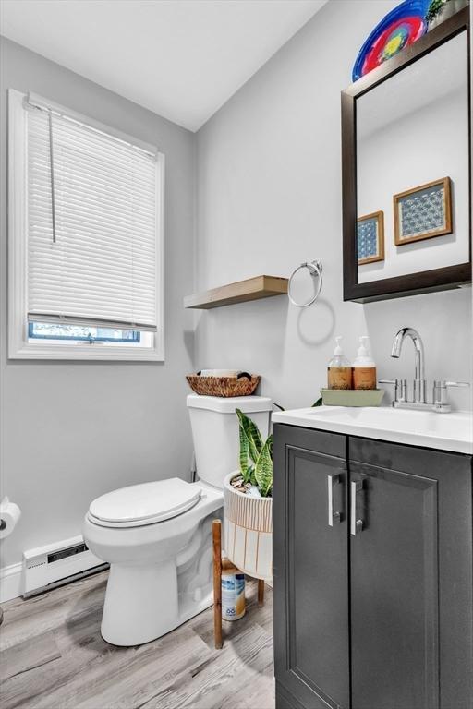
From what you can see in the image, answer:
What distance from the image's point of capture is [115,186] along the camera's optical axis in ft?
6.53

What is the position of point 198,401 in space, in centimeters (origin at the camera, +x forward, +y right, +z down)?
(176, -18, 22)

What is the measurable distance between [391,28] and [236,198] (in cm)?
94

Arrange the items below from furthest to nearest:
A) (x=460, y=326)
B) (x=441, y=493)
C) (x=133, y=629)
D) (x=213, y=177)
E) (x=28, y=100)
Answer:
(x=213, y=177), (x=28, y=100), (x=133, y=629), (x=460, y=326), (x=441, y=493)

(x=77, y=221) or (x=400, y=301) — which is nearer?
(x=400, y=301)

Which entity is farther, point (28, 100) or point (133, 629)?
point (28, 100)

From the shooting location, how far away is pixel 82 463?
1852 mm

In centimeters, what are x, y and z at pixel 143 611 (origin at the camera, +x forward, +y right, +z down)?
(135, -34, 93)

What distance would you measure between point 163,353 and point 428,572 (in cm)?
168

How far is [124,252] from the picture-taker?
203 centimetres

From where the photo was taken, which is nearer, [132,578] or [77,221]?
[132,578]

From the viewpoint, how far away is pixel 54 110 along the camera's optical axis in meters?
1.77

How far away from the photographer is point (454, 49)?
1042 millimetres

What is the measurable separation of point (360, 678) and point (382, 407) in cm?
70

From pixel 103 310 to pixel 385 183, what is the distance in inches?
56.5

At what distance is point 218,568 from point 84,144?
2.04 m

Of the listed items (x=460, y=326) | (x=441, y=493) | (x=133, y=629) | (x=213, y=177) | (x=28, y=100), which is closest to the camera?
(x=441, y=493)

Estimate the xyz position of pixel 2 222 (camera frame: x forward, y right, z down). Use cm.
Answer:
(165, -104, -58)

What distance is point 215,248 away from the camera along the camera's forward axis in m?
2.13

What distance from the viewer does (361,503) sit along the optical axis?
0.85 m

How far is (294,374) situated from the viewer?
5.38 ft

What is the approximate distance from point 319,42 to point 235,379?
4.78 feet

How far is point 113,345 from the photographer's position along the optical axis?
6.50 ft
